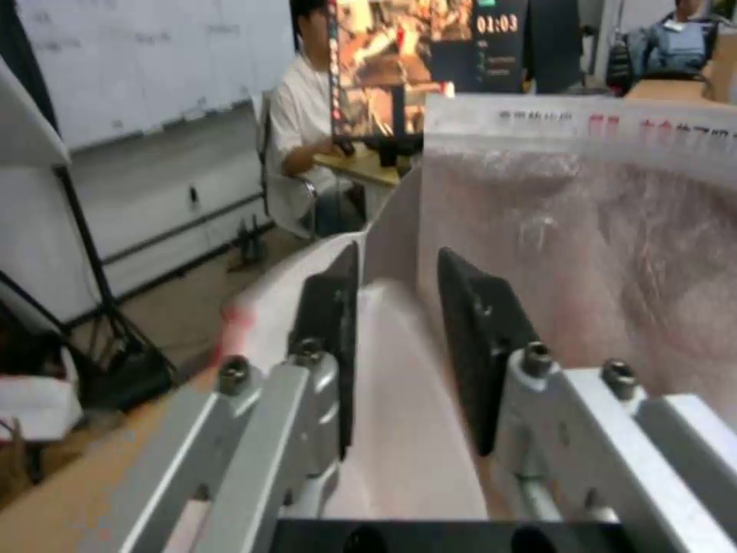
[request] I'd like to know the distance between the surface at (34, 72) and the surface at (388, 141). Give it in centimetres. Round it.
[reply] 118 centimetres
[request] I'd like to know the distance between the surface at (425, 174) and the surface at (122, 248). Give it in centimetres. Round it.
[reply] 280 centimetres
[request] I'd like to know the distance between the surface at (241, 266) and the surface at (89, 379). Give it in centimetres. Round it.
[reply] 121 centimetres
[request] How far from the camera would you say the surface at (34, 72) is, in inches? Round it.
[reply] 48 inches
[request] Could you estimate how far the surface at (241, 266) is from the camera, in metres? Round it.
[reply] 2.87 metres
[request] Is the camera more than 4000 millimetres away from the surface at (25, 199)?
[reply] no
